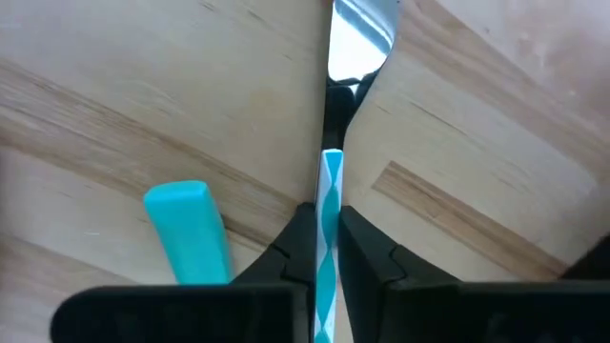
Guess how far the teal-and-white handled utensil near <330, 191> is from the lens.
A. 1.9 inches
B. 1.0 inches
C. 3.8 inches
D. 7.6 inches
C.

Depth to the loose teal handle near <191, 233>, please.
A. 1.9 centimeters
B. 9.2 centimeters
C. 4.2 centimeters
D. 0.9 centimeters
B.

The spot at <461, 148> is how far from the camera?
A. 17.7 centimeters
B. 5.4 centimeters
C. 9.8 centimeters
C.

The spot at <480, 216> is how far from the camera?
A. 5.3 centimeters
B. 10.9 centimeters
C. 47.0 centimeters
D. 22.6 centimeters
B.

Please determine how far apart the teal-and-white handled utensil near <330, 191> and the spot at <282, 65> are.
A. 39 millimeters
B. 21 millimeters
A.

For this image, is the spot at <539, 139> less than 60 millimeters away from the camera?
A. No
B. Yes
A.

